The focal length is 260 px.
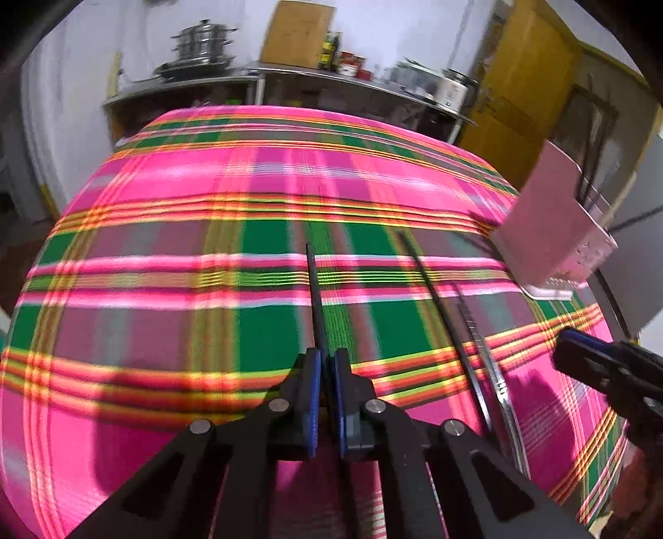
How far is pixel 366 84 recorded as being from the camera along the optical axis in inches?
32.97

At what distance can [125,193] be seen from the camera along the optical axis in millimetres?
169

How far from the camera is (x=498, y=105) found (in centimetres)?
94.3

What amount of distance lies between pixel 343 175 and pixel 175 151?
0.201m

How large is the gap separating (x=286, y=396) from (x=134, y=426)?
0.084 meters

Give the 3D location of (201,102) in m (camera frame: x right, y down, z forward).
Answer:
(-0.577, -0.848, 0.810)

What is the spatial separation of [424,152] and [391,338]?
37.7cm

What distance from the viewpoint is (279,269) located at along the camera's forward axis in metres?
0.157

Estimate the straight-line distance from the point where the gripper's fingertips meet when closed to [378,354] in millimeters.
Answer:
29

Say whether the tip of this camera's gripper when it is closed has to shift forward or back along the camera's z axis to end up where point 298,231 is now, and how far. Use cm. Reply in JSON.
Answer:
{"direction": "forward", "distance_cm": 4.9}

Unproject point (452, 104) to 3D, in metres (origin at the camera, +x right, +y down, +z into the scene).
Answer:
(0.624, -0.933, 0.915)

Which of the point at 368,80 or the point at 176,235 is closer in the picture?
the point at 176,235

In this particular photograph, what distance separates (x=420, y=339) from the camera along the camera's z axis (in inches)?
5.84

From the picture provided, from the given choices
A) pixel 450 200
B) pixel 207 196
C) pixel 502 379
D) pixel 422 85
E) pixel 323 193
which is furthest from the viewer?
pixel 422 85

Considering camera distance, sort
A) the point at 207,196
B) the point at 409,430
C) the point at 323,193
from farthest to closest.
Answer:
the point at 323,193 > the point at 207,196 > the point at 409,430

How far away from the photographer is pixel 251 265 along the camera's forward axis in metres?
0.154

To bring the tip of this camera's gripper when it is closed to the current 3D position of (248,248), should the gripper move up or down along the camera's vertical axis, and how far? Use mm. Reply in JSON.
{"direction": "up", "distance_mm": 62}

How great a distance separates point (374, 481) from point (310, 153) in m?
0.304

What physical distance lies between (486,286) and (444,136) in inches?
55.92

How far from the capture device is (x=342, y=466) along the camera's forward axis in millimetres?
98

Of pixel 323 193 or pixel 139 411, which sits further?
pixel 323 193

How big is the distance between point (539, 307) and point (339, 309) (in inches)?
8.68

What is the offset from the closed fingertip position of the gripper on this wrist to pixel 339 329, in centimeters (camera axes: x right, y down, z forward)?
(0.6, -1.3, 1.1)

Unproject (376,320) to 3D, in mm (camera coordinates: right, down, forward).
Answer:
(28, 18, 150)

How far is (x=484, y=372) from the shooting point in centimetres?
14.3

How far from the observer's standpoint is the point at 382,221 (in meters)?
0.210

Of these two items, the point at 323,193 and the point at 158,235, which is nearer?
the point at 158,235
